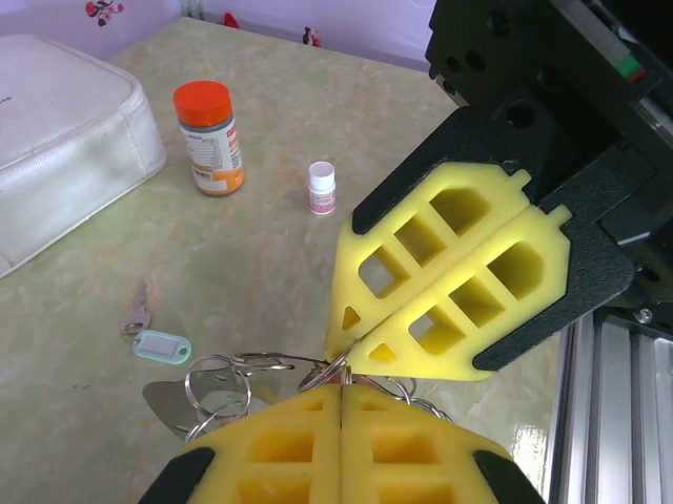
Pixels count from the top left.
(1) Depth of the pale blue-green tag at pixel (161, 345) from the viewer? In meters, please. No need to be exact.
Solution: 0.33 m
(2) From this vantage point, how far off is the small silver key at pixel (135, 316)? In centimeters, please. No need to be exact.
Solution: 35 cm
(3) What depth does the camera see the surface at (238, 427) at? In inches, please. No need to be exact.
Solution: 3 in
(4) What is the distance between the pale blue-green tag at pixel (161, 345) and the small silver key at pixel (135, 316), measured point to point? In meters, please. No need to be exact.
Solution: 0.04 m
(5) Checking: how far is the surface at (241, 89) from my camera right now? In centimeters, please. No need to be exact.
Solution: 60 cm
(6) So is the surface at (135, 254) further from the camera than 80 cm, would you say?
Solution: no
